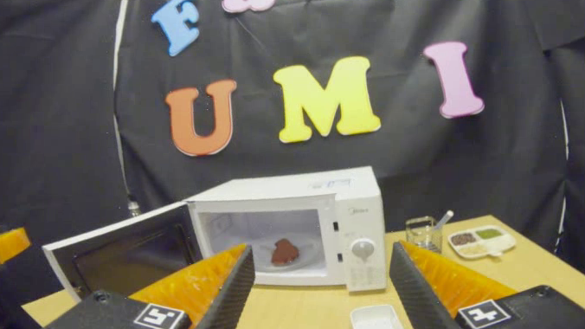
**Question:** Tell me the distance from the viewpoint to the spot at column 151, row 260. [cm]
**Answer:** 46.6 centimetres

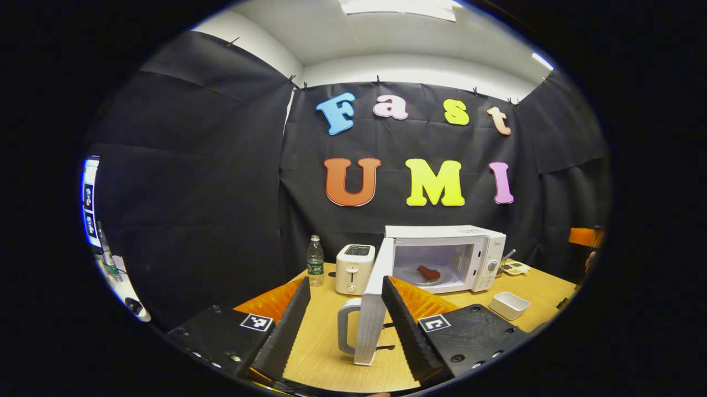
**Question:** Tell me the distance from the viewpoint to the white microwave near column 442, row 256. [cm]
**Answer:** 57.9 centimetres

